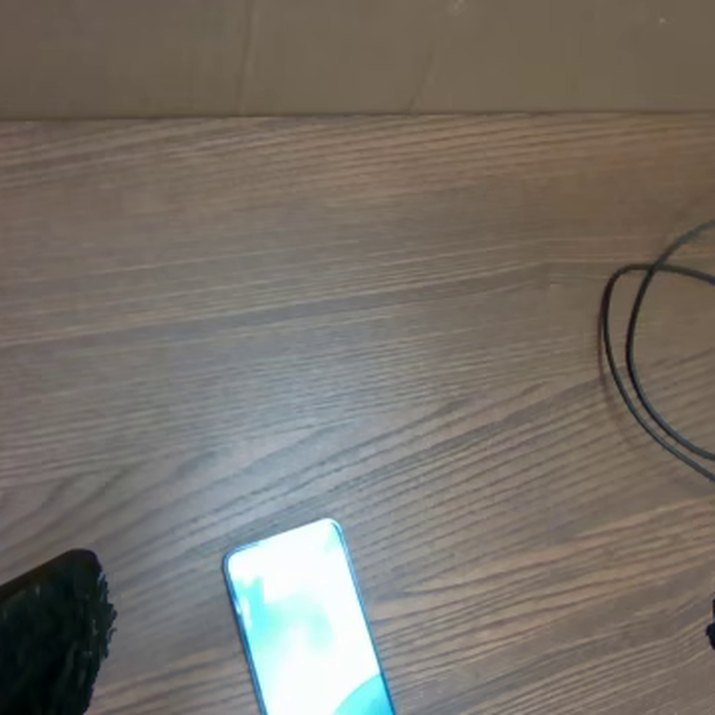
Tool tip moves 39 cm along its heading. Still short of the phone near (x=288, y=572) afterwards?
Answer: no
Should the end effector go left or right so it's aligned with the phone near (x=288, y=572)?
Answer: In the photo, the phone near (x=288, y=572) is found to the left of the gripper.
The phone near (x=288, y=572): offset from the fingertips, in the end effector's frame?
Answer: The hand-frame displacement from the fingertips to the phone near (x=288, y=572) is 8.6 cm to the left, 23.0 cm down and 23.7 cm forward.
